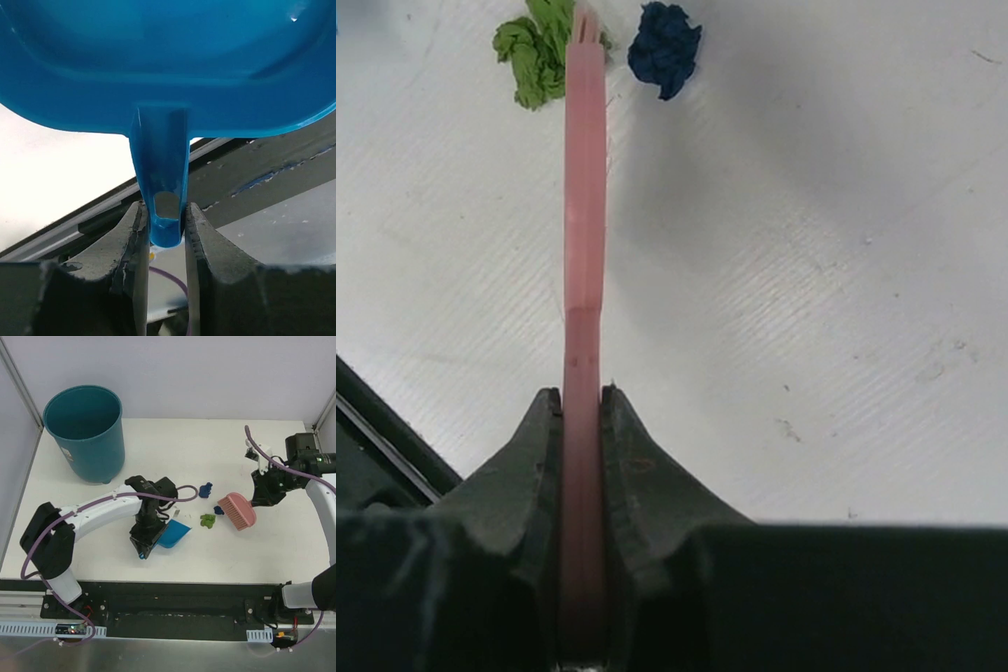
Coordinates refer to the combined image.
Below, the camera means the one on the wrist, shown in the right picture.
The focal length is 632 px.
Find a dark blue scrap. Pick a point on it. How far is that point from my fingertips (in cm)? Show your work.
Where the fingertips would meet: at (577, 393), depth ≈ 14.9 cm
Dark blue scrap: at (664, 49), depth ≈ 28.0 cm
Forward = object depth − fingertip depth = 28.0 − 14.9 = 13.1 cm
Right of the fingertips ≈ 3.7 cm
Down from the fingertips ≈ -13.7 cm
Distance = √(forward² + right² + down²) = √(13.1² + 3.7² + (-13.7)²) = 19.3 cm
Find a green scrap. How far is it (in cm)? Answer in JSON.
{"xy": [532, 42], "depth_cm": 29.5}
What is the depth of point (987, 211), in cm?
28.8
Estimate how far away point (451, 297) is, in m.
0.351
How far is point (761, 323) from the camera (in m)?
0.322
